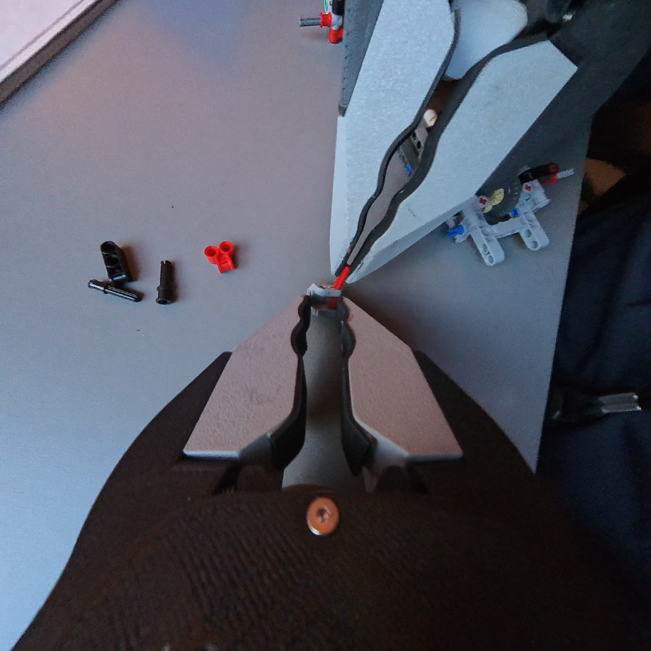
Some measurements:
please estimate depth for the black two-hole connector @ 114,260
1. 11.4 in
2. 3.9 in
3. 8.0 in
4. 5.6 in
4
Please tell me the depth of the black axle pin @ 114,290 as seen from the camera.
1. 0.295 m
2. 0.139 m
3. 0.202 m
2
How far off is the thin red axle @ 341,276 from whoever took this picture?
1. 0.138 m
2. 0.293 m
1
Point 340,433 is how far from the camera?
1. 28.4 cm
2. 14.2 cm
2
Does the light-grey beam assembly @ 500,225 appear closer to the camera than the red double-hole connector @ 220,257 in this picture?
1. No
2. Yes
1
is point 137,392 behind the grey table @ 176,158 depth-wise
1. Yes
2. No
2
